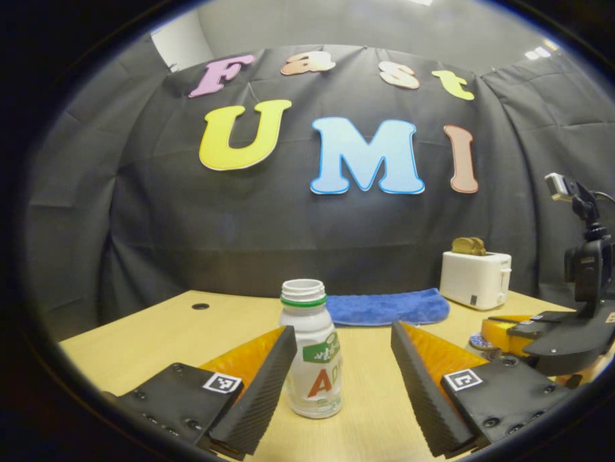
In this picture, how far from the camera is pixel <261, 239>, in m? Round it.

About 0.67 m.

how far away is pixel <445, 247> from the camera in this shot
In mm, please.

About 610 mm.

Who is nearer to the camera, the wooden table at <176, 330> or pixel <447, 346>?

Pixel <447, 346>.

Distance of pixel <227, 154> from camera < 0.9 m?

Yes.

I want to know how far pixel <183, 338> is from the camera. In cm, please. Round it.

About 36 cm.

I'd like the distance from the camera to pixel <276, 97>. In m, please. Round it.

About 0.68 m.

